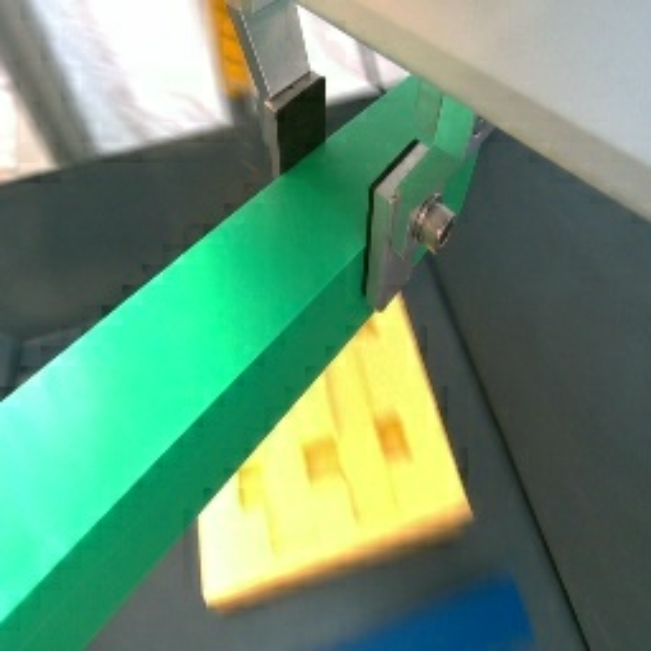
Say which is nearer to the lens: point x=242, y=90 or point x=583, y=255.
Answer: point x=583, y=255
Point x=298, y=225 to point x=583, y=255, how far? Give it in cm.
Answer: about 35.8cm
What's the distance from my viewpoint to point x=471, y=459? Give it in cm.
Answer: about 41.2cm
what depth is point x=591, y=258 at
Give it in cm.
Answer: about 37.2cm
